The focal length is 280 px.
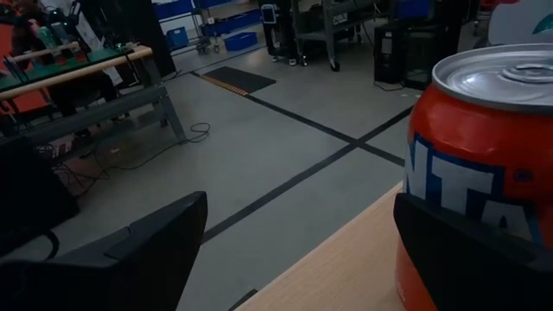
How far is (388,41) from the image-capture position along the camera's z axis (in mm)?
2589

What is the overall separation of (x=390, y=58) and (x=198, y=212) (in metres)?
2.94

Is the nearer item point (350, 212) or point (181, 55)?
point (350, 212)

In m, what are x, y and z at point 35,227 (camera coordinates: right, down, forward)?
(-1.520, 0.435, 1.733)

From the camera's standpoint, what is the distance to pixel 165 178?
2086mm

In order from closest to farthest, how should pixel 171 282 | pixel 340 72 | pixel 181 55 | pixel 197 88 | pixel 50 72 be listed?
1. pixel 171 282
2. pixel 50 72
3. pixel 340 72
4. pixel 197 88
5. pixel 181 55

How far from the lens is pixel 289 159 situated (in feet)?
6.63

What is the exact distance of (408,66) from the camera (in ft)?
8.52

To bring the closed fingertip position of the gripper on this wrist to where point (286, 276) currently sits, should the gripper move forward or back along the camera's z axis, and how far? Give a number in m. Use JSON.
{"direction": "forward", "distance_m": 0.223}

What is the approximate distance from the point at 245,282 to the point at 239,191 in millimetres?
658

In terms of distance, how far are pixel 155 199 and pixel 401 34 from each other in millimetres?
2496

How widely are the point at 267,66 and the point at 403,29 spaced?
6.354 feet

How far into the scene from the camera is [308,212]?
5.148 feet

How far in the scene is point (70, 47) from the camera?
194.6cm

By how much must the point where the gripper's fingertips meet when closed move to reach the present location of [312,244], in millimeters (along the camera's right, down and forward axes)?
(158, 411, 1276)

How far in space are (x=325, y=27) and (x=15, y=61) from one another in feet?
9.28

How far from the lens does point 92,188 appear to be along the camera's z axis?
84.41 inches

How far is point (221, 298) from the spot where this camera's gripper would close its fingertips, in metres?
1.31

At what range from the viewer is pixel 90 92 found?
2.47 meters

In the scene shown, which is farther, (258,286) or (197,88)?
(197,88)

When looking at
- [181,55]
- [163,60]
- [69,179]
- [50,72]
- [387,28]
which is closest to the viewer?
[50,72]

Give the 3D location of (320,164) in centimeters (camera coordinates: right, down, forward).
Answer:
(28.4, 4.3, 191.0)

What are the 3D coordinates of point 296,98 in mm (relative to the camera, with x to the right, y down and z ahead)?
(189, -609, 2877)

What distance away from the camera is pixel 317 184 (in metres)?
1.75

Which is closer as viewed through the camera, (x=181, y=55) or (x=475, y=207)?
(x=475, y=207)

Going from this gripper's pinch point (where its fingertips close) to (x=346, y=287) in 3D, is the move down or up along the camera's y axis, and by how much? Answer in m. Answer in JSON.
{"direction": "down", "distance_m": 0.126}

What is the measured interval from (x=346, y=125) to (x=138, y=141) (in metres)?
1.96
